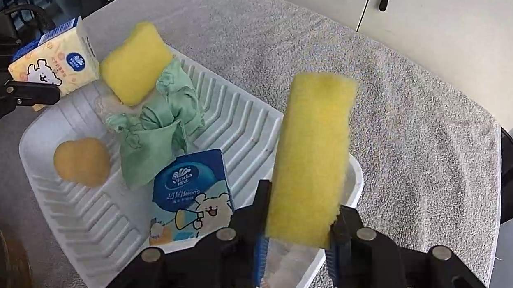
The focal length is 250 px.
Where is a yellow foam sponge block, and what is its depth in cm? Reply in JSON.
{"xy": [314, 136], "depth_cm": 8.8}
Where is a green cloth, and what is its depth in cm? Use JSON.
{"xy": [154, 136], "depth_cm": 13.4}
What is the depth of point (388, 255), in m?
0.066
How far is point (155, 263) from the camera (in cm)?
6.0
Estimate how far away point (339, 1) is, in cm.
41.5
